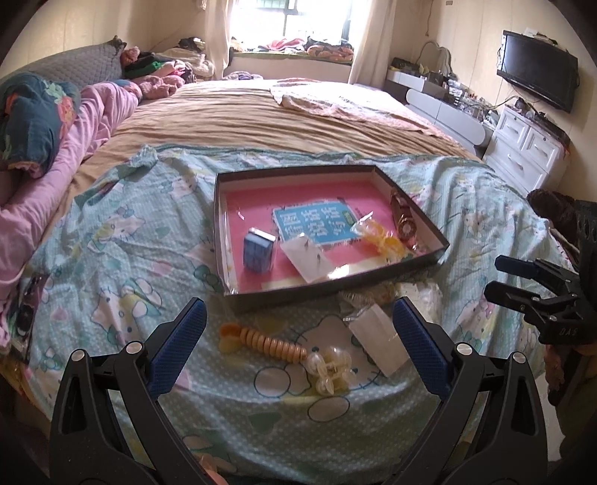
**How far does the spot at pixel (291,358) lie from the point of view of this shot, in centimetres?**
From the lens, the spot at pixel (291,358) is about 18.4 centimetres away.

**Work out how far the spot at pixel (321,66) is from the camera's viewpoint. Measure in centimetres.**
From the viewpoint of this photo, the spot at pixel (321,66) is 219.9 centimetres away.

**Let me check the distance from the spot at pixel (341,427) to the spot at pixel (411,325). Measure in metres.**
The direct distance between the spot at pixel (341,427) and the spot at pixel (411,325) works out to 0.144 metres.

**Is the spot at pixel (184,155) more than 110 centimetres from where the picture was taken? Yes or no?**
no

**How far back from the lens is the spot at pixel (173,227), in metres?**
From the lens, the spot at pixel (173,227) is about 0.305 metres away.

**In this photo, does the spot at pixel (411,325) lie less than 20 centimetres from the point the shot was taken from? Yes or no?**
yes

